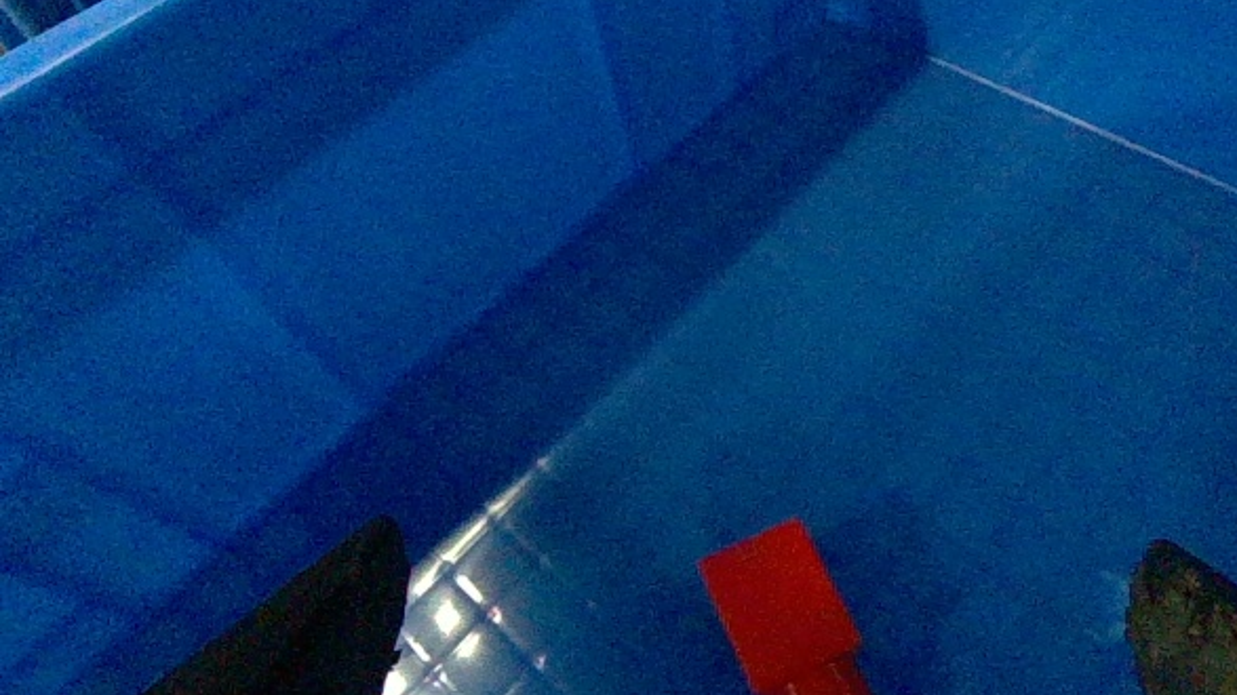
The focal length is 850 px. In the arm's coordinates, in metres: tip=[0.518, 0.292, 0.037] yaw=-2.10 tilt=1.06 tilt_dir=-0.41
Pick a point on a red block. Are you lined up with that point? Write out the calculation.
Red block: pixel (784, 637)
Where the gripper would land if lowered straight down: (827, 644)
Error right in the image ≈ -0.010 m
Error up in the image ≈ 0.002 m
Image right, in the arm's axes = (cos(yaw), sin(yaw)) = (cos(-2.10), sin(-2.10)) = (-0.505, -0.863)
Image up, in the arm's axes = (-sin(yaw), cos(yaw)) = (0.863, -0.505)
Move = error right × image right + error up × image up = -0.010 × (-0.505, -0.863) + 0.002 × (0.863, -0.505) = (0.007, 0.008) m
Target = tip + move = (0.518, 0.292) + (0.007, 0.008) = (0.525, 0.300) m
Distance to move = √(0.007² + 0.008²) = 0.011 m
Lined up (within 0.02 m)? 0.011 < 0.02, so yes
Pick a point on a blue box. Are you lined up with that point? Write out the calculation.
Blue box: pixel (319, 257)
Where the gripper would land if lowered straight down: (827, 644)
Error right in the image ≈ -0.137 m
Error up in the image ≈ 0.102 m
Image right, in the arm's axes = (cos(yaw), sin(yaw)) = (cos(-2.10), sin(-2.10)) = (-0.505, -0.863)
Image up, in the arm's axes = (-sin(yaw), cos(yaw)) = (0.863, -0.505)
Move = error right × image right + error up × image up = -0.137 × (-0.505, -0.863) + 0.102 × (0.863, -0.505) = (0.157, 0.067) m
Target = tip + move = (0.518, 0.292) + (0.157, 0.067) = (0.675, 0.359) m
Distance to move = √(0.157² + 0.067²) = 0.171 m
Lined up (within 0.02 m)? 0.171 ≥ 0.02, so no
